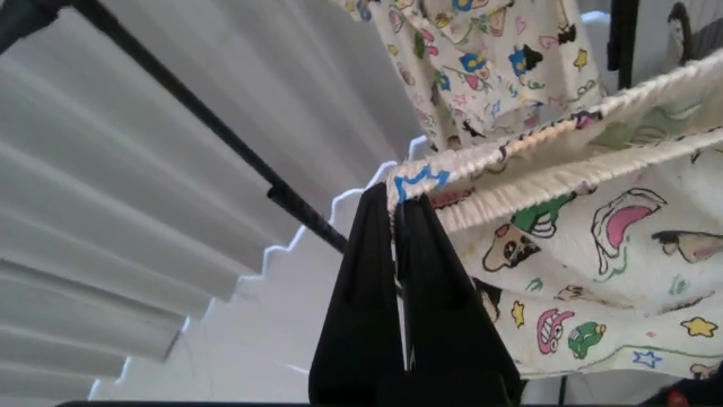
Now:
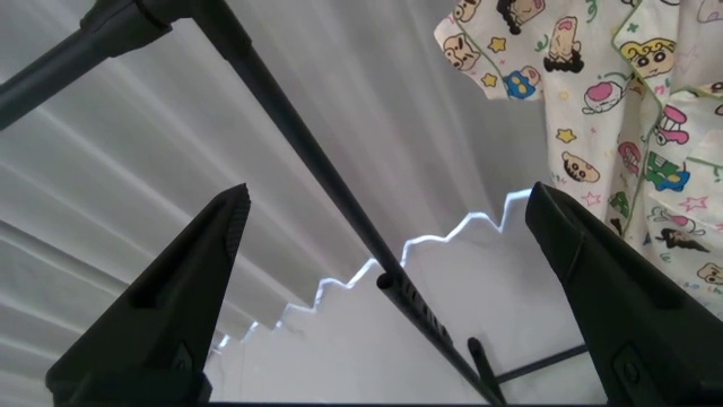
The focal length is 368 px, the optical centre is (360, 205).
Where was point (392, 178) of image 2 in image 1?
[304, 142]
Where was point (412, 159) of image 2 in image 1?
[317, 123]
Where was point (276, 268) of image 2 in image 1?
[219, 243]
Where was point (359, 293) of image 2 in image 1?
[300, 251]
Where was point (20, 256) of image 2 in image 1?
out of view
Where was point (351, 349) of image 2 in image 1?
[300, 299]
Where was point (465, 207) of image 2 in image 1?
[378, 159]
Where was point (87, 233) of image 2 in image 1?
[28, 239]
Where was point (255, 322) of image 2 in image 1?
[213, 298]
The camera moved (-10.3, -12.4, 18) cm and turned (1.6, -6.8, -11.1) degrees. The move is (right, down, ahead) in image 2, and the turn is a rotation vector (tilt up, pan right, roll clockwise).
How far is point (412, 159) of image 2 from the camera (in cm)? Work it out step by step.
Same point in image 1: (317, 123)
Lens distortion: small
Without the rotation = (317, 123) rotated by (-1.6, 6.8, 11.1) degrees = (376, 132)
Parallax in x = 376 - 412 = -36 px
Pixels from centre = 376 - 360 = 16 px
Depth = (focal length * move right - pixels from centre * move ahead) / parallax = (368 * (-10.3) - 16 * 18) / (-36) = (-3790.4 - 288) / (-36) = -4078.4 / (-36) = 113.3 cm
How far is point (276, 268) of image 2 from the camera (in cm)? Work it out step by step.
Same point in image 1: (219, 243)
Lens distortion: small
Without the rotation = (219, 243) rotated by (-1.6, 6.8, 11.1) degrees = (261, 229)
Parallax in y = 229 - 268 = -39 px
Pixels from centre = 229 - 205 = 24 px
Depth = (focal length * move down - pixels from centre * move ahead) / parallax = (368 * (-12.4) - 24 * 18) / (-39) = (-4563.2 - 432) / (-39) = -4995.2 / (-39) = 128.1 cm
